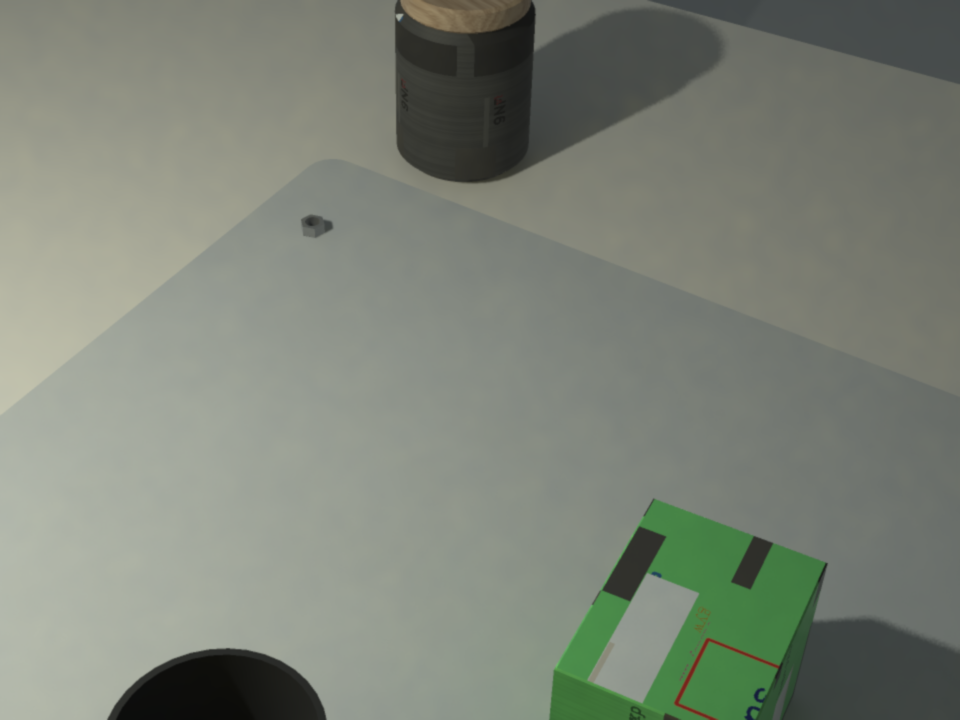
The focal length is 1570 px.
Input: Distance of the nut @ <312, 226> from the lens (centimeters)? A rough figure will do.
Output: 92cm
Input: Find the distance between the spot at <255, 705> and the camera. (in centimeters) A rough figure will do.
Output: 60cm
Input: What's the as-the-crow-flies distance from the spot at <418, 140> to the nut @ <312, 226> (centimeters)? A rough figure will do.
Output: 9cm
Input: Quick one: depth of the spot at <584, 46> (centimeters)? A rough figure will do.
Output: 109cm
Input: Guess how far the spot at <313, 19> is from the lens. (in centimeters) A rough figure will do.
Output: 111cm
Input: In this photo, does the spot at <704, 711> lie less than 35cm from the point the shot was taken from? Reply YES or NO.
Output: NO
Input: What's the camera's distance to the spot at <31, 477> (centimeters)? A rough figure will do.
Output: 77cm
